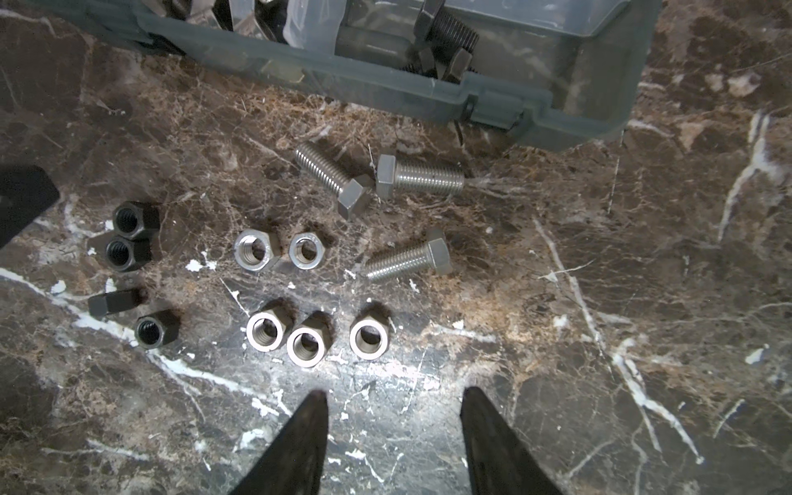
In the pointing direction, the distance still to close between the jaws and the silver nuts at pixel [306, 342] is 74 mm.
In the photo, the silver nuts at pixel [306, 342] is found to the left of the gripper.
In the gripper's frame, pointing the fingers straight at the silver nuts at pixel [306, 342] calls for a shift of 59 mm left and 47 mm down.
